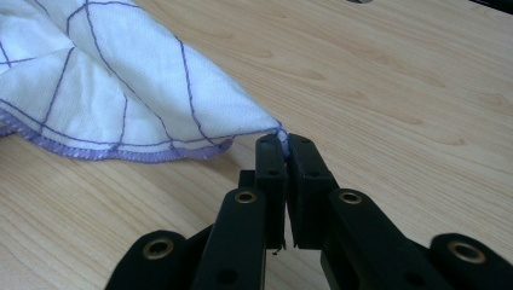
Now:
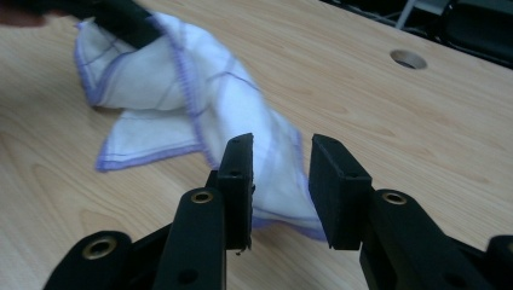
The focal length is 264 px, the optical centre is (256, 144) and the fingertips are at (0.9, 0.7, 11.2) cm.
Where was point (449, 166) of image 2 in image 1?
[382, 108]
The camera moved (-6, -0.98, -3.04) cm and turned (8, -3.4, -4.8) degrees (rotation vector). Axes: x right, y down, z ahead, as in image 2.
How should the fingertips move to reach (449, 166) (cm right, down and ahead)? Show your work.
Match in image 1: (382, 108)
Lens distortion: small
Without the rotation = (382, 108) rotated by (-8, 3.4, 4.8) degrees = (402, 156)
Disparity in x = 402 - 449 = -47 px
Pixels from centre = 402 - 256 = 146 px
Depth = (focal length * move right - pixels from centre * move ahead) / disparity = (264 * (-6) - 146 * (-3.04)) / (-47) = (-1584 - (-443.84)) / (-47) = -1140.16 / (-47) = 24.3 cm
Right of the camera ≈ 18.0 cm
Down from the camera ≈ 2.0 cm
Offset = (right, down, depth) - fingertips = (18.0, 2.0, 24.3) - (0.9, 0.7, 11.2) = (17.1, 1.3, 13.1) cm
Is that point where the fingertips would close? no
